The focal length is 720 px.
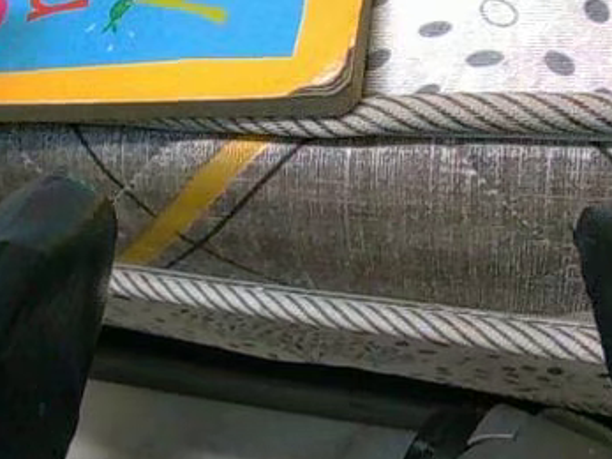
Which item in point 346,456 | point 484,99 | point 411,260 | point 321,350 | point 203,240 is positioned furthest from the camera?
point 346,456

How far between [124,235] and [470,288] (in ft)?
0.346

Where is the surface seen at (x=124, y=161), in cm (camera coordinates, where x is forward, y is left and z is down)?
(20.5, 5.2, -2.0)

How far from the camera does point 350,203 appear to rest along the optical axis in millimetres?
187

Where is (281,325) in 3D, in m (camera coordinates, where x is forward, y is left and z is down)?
(0.219, 0.008, 0.029)

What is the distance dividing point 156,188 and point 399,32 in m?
0.081

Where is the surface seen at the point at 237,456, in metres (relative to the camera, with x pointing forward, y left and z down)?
(0.613, 0.058, 0.189)

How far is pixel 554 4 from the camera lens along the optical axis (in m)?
0.174

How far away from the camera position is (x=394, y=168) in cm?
17.6

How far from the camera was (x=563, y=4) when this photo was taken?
17.3 cm

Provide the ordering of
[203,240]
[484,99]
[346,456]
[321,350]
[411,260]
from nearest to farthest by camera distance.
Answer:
[484,99], [411,260], [203,240], [321,350], [346,456]

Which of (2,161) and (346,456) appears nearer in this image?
(2,161)

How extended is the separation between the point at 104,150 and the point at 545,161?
0.121 m

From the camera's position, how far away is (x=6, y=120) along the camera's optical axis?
211 mm

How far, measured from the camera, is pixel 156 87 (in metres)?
0.189

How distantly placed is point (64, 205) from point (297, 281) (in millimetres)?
132

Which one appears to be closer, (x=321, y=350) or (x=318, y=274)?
(x=318, y=274)

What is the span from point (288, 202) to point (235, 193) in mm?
16

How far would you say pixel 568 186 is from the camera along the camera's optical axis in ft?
0.530

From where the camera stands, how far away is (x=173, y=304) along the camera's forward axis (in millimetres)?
226

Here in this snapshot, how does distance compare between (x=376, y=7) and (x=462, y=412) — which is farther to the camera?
(x=462, y=412)

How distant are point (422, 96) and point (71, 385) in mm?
114

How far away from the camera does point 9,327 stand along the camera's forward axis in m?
0.065
